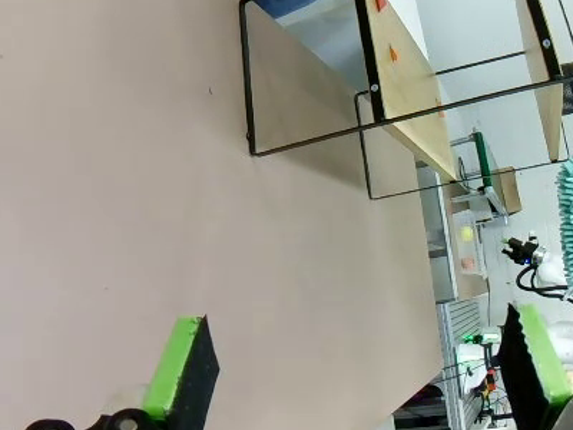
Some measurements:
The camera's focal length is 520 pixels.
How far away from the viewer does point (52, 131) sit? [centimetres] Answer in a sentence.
It's about 33.7 cm away.
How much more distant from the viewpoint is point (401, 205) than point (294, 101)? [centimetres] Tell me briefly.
Looks like 39.6 cm.
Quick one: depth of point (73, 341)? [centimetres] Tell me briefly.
Close to 32.5 cm.
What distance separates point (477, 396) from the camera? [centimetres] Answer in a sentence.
The camera is 232.1 cm from point (477, 396).
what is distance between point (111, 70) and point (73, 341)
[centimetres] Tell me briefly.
~21.5 cm
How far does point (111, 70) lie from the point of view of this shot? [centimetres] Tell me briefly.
Depth: 39.8 cm.
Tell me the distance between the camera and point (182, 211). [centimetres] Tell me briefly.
About 45.5 cm.
